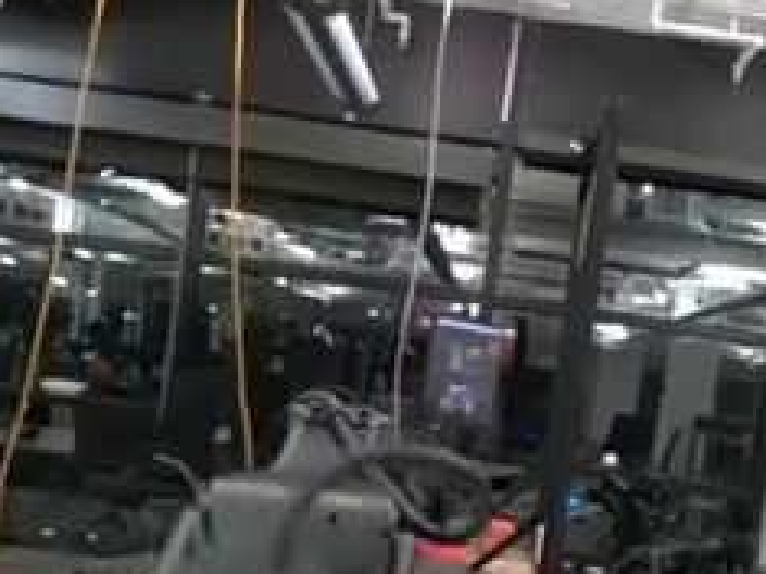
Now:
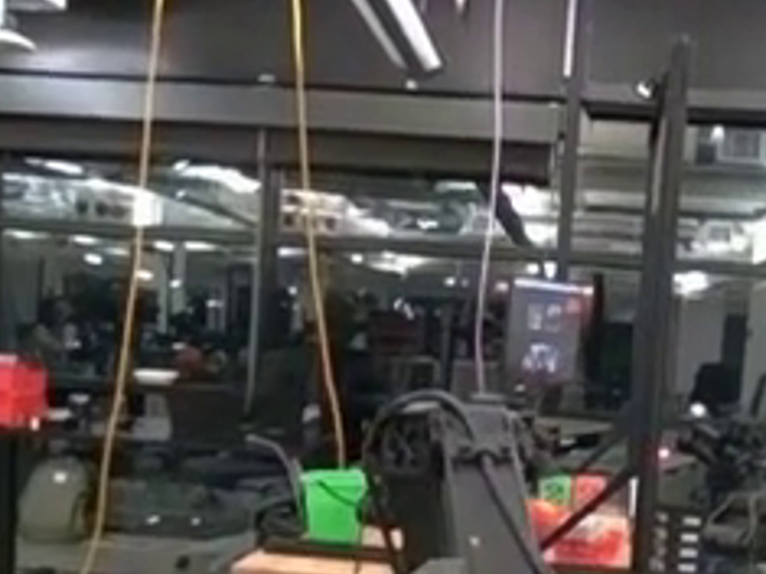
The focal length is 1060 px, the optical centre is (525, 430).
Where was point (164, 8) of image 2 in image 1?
[104, 16]
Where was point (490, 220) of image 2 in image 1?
[418, 255]
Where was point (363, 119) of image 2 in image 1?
[298, 145]
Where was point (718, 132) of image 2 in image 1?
[648, 189]
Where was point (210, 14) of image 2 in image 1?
[150, 28]
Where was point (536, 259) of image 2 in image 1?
[460, 298]
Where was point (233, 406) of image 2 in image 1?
[142, 422]
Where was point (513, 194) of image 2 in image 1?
[442, 232]
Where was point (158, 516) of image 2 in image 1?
[53, 530]
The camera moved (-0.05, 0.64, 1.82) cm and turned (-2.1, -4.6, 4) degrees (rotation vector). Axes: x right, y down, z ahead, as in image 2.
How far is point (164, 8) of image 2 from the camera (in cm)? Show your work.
Same point in image 1: (104, 16)
Lens distortion: small
Without the rotation = (104, 16) rotated by (2.1, 4.6, -4) degrees = (166, 11)
Parallax in y = 11 − 8 = 3 px, too small to triangulate
Estimated depth ≈ 485.7 cm
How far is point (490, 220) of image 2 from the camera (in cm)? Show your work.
Same point in image 1: (418, 255)
Lens distortion: small
Without the rotation = (418, 255) rotated by (2.1, 4.6, -4) degrees = (490, 221)
Parallax in y = 221 − 220 = 1 px, too small to triangulate
Estimated depth ≈ 489.1 cm
